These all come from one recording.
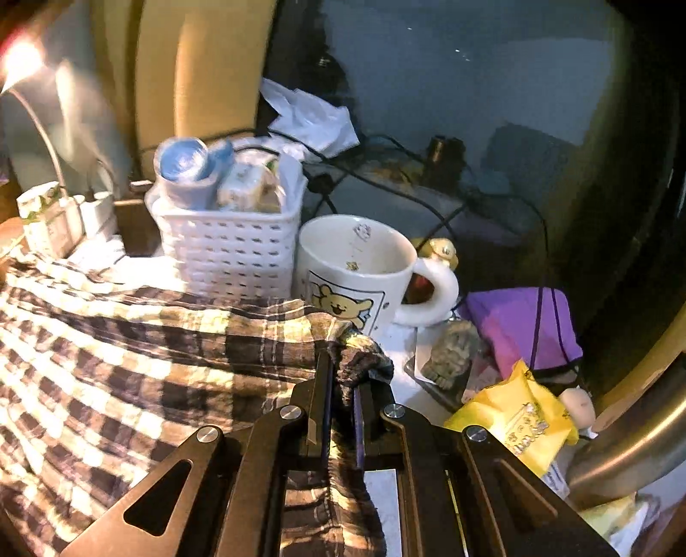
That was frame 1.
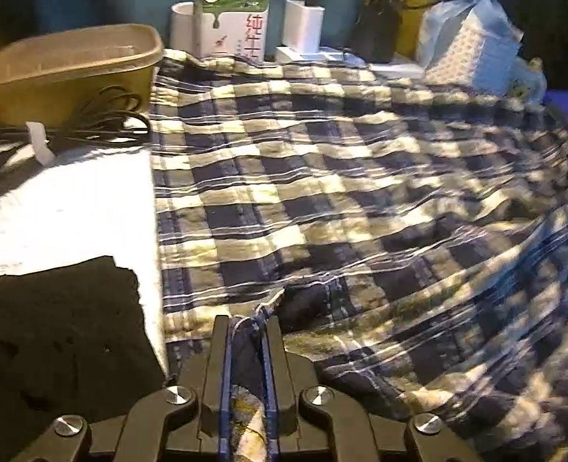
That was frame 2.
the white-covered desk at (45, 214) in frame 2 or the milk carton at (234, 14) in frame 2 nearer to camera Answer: white-covered desk
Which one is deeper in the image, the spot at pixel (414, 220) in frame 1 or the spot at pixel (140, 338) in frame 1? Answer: spot at pixel (414, 220) in frame 1
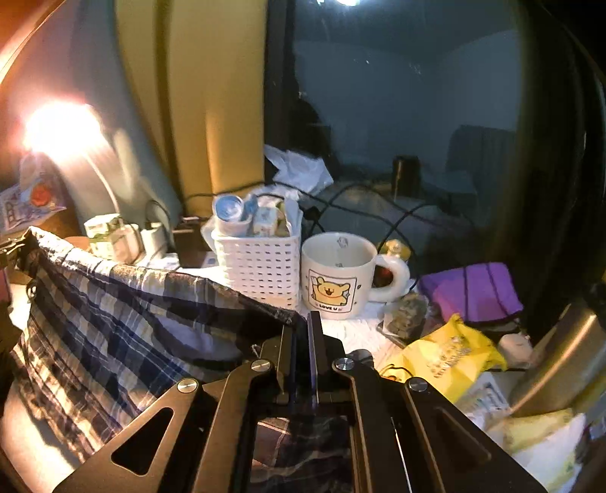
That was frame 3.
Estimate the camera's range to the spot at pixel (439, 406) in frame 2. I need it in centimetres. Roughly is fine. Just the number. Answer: 13
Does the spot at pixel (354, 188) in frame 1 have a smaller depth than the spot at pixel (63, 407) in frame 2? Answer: nope
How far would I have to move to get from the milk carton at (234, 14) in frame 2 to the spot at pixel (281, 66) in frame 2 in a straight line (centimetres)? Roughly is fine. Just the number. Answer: 7
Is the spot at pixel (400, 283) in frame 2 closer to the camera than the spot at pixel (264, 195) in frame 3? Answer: yep
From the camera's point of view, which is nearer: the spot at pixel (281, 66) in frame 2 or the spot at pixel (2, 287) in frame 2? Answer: spot at pixel (2, 287) in frame 2
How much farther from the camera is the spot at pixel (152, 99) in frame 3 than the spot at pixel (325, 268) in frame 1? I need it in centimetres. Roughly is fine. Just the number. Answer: 5
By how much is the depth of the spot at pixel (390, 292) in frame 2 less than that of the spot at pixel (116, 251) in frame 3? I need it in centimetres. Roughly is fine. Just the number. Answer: 15
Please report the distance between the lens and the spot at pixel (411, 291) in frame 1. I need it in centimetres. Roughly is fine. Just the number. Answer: 24
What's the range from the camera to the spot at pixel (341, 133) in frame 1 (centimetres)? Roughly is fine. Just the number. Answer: 21
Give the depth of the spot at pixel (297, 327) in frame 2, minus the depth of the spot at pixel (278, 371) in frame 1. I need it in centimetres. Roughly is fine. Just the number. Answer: 3
